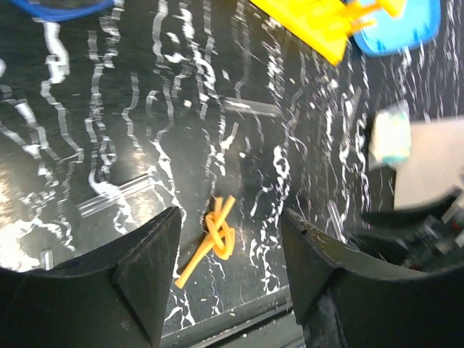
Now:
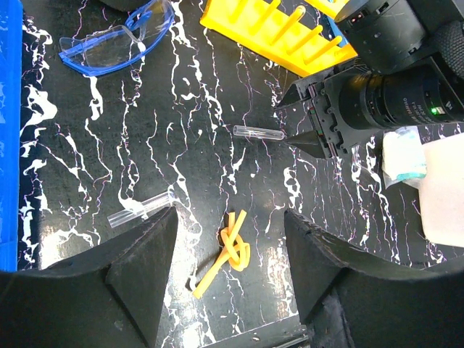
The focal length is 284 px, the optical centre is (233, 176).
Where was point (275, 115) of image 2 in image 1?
[270, 86]
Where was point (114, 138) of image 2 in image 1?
[84, 109]
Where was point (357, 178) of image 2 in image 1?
[345, 159]
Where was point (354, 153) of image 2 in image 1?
[345, 131]
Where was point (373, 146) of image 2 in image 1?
[364, 125]
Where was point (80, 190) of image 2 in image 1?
[41, 173]
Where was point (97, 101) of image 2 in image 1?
[59, 58]
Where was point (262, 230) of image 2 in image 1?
[247, 213]
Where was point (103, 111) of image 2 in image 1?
[69, 72]
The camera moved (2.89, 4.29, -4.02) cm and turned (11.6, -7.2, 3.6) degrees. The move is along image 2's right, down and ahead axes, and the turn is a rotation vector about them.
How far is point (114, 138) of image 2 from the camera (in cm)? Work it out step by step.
Match in image 1: (84, 109)
Lens distortion: small
Corrected for the turn = (84, 109) rotated by (-11.6, 7.2, -3.6) degrees = (128, 177)
Disparity in y = 177 - 138 = 39 px
Pixels from centre = 177 - 176 = 1 px
Depth = (focal length * move down - pixels from centre * move ahead) / disparity = (284 * 4.29 - 1 * (-4.02)) / 39 = (1218.36 - (-4.02)) / 39 = 1222.38 / 39 = 31.3 cm
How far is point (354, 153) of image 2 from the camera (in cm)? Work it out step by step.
Match in image 1: (345, 131)
Lens distortion: small
Corrected for the turn = (345, 131) rotated by (-11.6, 7.2, -3.6) degrees = (385, 180)
Disparity in x = 385 - 354 = 31 px
Pixels from centre = 385 - 233 = 152 px
Depth = (focal length * move right - pixels from centre * move ahead) / disparity = (284 * 2.89 - 152 * (-4.02)) / 31 = (820.76 - (-611.04)) / 31 = 1431.8 / 31 = 46.2 cm
